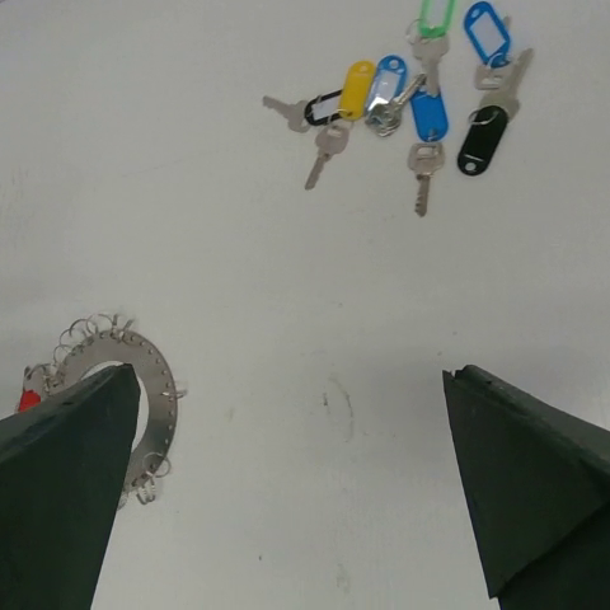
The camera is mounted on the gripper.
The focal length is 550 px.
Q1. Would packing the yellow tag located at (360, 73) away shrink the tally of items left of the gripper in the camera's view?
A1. No

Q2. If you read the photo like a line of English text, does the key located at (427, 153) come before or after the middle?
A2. After

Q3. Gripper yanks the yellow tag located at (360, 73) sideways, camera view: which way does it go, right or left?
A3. Left

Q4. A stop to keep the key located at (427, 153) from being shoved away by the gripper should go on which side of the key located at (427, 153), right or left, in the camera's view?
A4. Right

